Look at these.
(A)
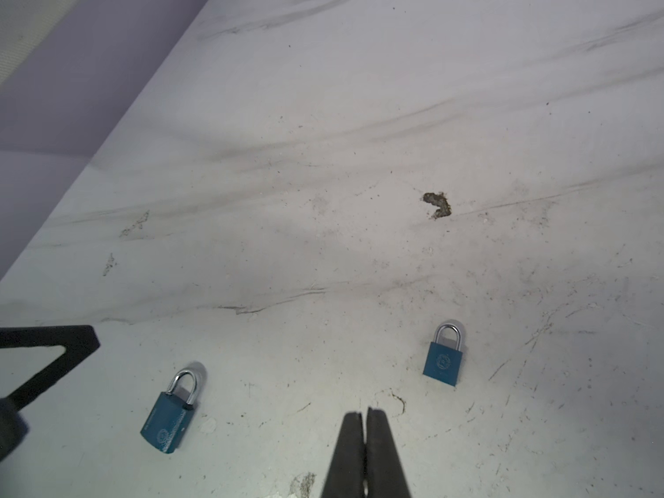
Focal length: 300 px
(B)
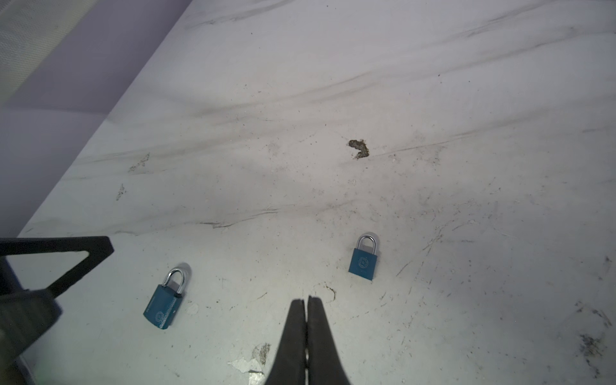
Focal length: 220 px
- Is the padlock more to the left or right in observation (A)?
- Left.
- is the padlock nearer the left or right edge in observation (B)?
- Left.
